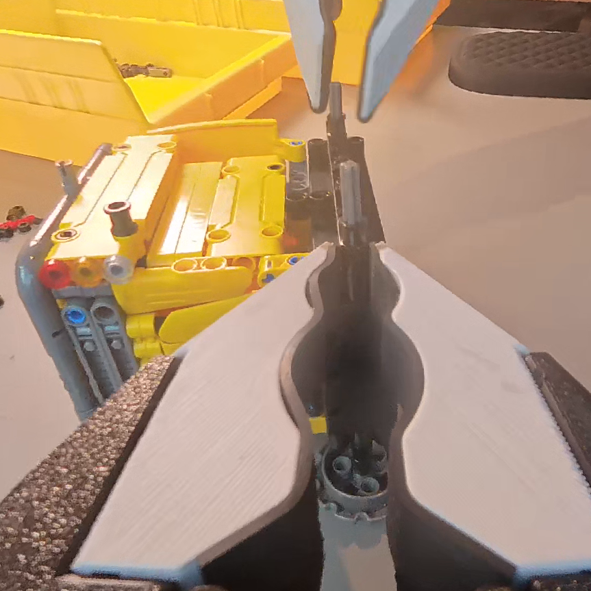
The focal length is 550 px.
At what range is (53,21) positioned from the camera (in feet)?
2.046

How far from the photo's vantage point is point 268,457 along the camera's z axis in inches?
3.06

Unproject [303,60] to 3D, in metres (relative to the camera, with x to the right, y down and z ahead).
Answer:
(0.004, -0.085, 0.203)

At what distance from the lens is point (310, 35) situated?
196mm

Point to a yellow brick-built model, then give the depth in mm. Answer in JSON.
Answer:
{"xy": [192, 218], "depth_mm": 182}

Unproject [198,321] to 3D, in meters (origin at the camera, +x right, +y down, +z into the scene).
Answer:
(-0.027, 0.008, 0.164)

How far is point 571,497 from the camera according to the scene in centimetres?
6.7

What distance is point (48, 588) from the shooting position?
6.4 cm

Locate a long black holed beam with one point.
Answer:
(344, 147)

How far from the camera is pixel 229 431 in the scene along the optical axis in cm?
8.2

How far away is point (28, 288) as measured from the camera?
0.157 meters

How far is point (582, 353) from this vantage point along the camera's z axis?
0.827 ft

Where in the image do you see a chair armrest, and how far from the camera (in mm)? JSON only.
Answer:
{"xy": [550, 70], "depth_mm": 468}
